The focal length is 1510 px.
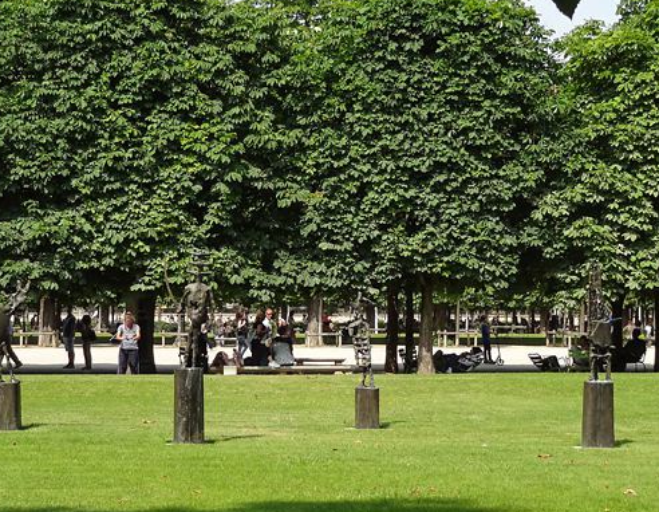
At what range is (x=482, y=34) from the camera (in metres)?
42.8

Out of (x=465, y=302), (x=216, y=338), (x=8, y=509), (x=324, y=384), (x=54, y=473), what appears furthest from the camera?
(x=465, y=302)

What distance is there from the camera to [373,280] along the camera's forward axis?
1663 inches

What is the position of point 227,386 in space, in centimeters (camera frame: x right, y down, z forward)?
(-233, 297, 3434)

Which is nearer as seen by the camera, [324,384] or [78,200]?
[324,384]

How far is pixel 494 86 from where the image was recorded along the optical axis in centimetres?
4271

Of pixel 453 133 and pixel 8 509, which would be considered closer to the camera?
pixel 8 509

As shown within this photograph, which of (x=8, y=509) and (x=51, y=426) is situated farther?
(x=51, y=426)

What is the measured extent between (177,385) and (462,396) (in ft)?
43.1

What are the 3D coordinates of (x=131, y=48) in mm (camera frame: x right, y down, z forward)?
(-5508, -5770, 42103)

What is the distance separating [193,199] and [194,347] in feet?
63.7

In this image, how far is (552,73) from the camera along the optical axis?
4481 centimetres

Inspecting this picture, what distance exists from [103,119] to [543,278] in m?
13.6

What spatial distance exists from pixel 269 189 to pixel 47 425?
19466 mm

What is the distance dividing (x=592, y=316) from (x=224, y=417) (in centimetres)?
734

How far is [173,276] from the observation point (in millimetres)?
40580

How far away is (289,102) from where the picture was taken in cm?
4330

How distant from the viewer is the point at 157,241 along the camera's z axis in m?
40.8

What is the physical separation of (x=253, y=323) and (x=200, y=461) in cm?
2763

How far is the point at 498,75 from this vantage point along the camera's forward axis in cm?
4296

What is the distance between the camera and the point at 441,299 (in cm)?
5439

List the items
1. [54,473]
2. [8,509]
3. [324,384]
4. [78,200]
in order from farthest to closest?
1. [78,200]
2. [324,384]
3. [54,473]
4. [8,509]

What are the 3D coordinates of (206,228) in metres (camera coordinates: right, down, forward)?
(-3.31, -0.74, 40.79)
